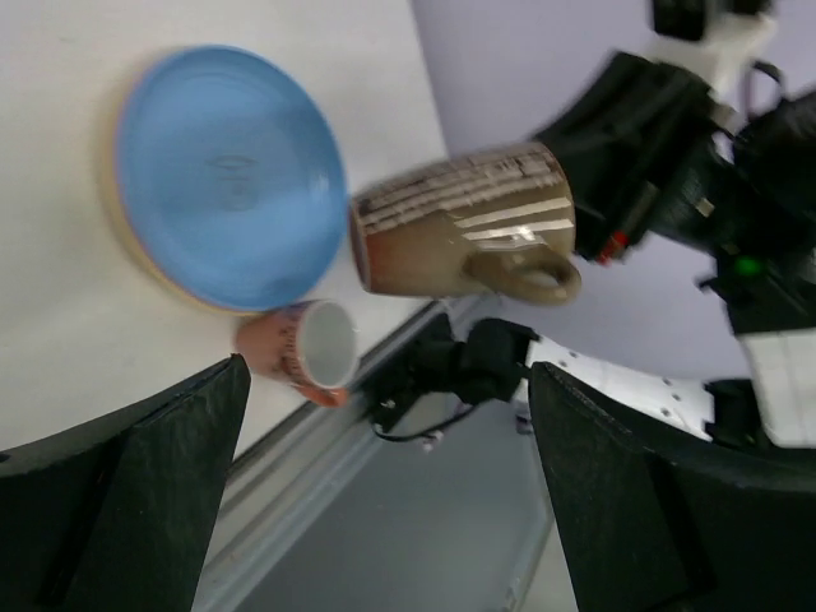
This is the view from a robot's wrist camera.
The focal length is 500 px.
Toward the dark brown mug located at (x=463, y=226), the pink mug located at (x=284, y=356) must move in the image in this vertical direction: up.
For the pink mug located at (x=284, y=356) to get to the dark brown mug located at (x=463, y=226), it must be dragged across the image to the right.
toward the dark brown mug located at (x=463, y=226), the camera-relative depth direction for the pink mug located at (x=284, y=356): closer
